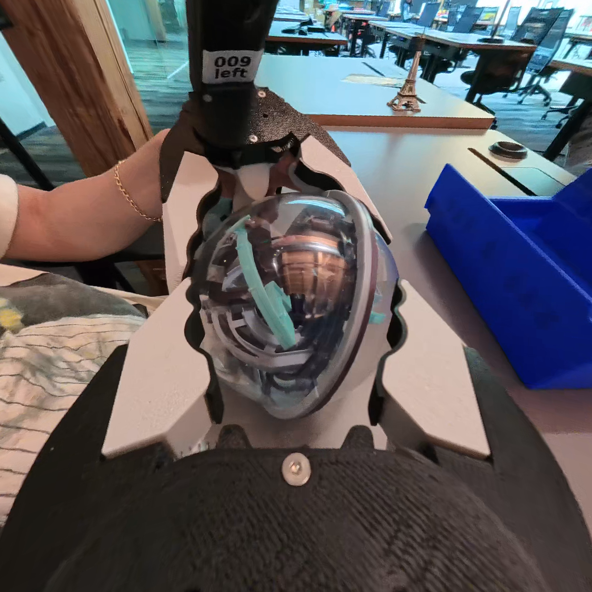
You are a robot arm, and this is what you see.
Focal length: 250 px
Between the small tower model at pixel (407, 86) and the spot at pixel (128, 568), the object deeper in the scene is the small tower model at pixel (407, 86).
Between the spot at pixel (73, 159) and the spot at pixel (216, 114), the object deeper in the scene is the spot at pixel (73, 159).
Between the spot at pixel (106, 245) and the spot at pixel (442, 9), the object deeper in the scene is the spot at pixel (442, 9).
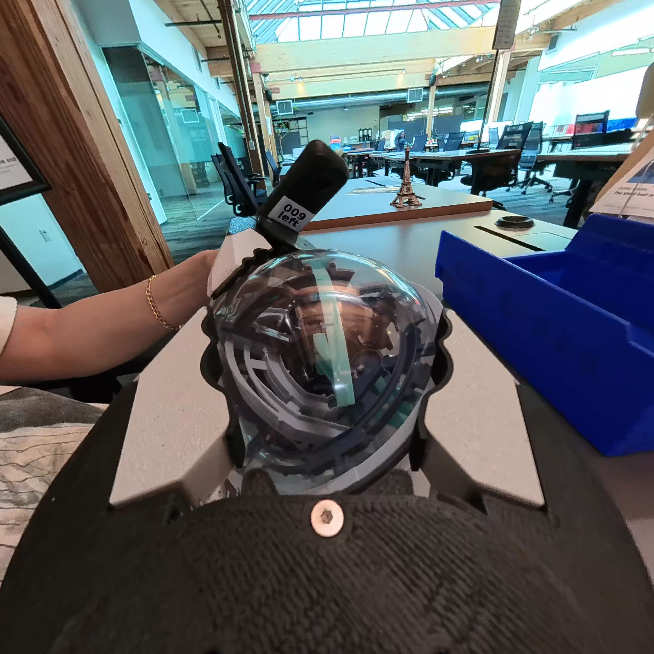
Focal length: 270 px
Between the blue bin at pixel (552, 318) and the spot at pixel (280, 333), the object deeper in the scene is the blue bin at pixel (552, 318).
Between the spot at pixel (150, 27) and the spot at pixel (338, 159), the object deeper in the scene is the spot at pixel (150, 27).
Between the spot at pixel (102, 231) and the spot at pixel (330, 150), the object deeper in the scene is the spot at pixel (102, 231).
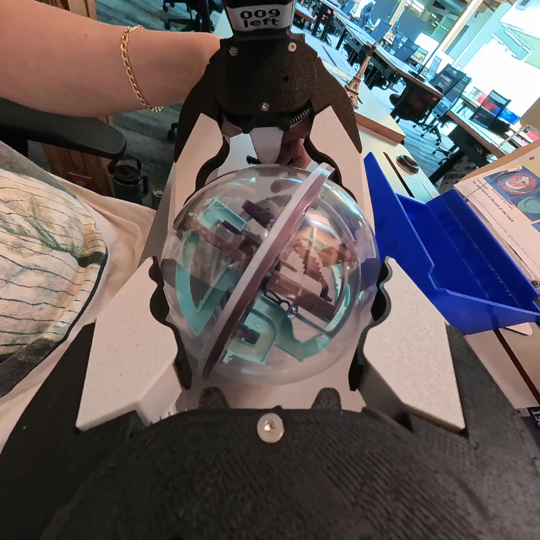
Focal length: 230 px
Between the spot at pixel (412, 216) and the blue bin at pixel (452, 263), the object deeper in the scene is the spot at pixel (412, 216).
Between the spot at pixel (21, 285) and the spot at pixel (506, 355), the object deeper in the scene is the spot at pixel (506, 355).
Between the printed sheet at pixel (502, 204) and the spot at pixel (357, 310), the object deeper in the scene is the printed sheet at pixel (502, 204).
